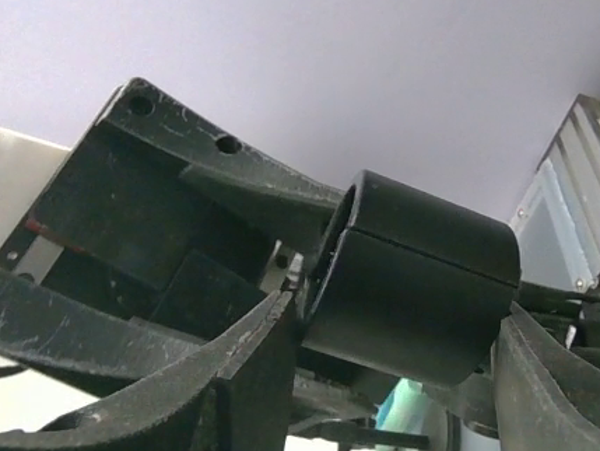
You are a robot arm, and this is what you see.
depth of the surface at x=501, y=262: 12.7 cm
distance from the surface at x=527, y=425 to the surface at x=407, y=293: 4.3 cm
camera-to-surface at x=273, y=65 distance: 58.7 cm
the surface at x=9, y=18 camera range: 59.8 cm
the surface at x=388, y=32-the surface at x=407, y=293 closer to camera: the surface at x=407, y=293
